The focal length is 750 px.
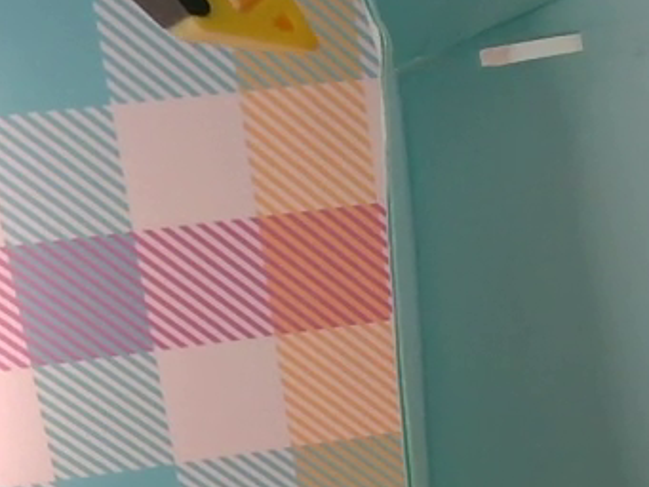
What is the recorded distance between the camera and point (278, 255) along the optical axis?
0.559m

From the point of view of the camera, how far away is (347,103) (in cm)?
55.1

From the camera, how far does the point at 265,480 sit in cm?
57.0

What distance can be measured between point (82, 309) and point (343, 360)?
192mm

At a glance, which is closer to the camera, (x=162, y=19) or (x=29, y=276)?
(x=162, y=19)

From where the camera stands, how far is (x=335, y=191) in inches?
21.87

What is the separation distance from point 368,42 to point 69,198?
0.238 m

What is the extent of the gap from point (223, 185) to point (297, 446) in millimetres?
202

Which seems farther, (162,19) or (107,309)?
(107,309)

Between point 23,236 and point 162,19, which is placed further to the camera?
point 23,236

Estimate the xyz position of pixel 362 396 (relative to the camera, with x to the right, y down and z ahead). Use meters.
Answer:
(0.029, 0.117, 0.564)

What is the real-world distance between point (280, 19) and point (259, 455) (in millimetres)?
421

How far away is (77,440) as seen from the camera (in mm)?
569

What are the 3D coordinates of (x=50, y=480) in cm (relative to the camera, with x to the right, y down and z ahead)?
(-20.4, 17.8, 57.1)

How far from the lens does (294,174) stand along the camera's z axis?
55.5 centimetres

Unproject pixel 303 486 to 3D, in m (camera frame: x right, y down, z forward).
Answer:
(-0.016, 0.188, 0.569)

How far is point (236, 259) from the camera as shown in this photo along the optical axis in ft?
1.836

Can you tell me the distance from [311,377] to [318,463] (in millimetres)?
68

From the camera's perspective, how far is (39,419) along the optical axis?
56.9 cm

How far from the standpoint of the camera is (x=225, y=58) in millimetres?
551

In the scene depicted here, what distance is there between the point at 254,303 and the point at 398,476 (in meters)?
0.175
